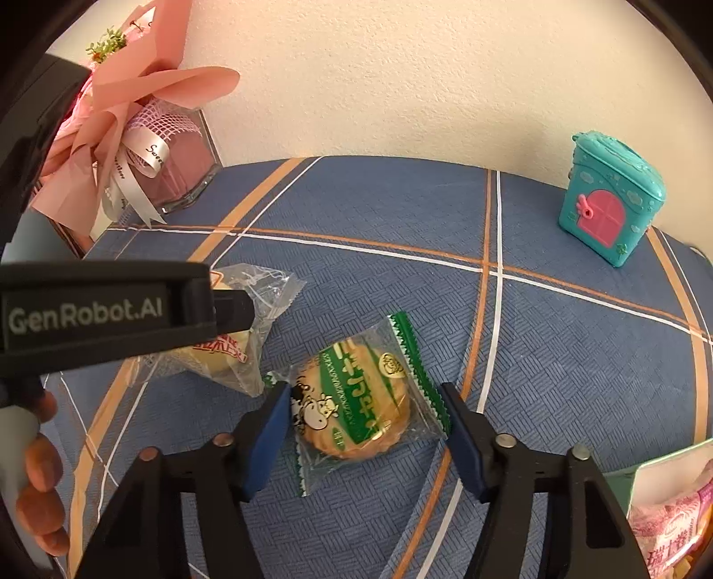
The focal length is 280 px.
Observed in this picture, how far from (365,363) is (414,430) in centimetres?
3.6

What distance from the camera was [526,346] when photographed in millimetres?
125

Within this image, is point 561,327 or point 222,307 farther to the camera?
point 561,327

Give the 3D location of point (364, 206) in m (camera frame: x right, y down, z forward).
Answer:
(0.003, -0.088, 0.212)

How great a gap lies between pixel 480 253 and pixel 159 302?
0.570 ft

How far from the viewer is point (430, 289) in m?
0.154

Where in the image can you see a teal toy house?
(610,200)

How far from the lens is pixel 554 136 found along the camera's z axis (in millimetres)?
179

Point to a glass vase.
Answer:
(194, 172)

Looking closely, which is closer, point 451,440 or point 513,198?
point 451,440

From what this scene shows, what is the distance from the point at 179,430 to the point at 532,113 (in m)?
0.383

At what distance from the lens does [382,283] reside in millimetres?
161

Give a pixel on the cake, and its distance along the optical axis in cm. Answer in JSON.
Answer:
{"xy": [239, 347], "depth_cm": 11.3}

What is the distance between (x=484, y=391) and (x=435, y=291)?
0.206ft

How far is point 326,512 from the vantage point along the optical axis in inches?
3.84

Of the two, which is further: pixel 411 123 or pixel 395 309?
pixel 411 123

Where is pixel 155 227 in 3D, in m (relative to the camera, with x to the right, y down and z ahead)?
(-0.273, -0.115, 0.276)

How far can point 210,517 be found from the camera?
1.63 inches

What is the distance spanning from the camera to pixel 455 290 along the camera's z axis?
151mm

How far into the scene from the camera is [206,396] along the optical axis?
13.6cm
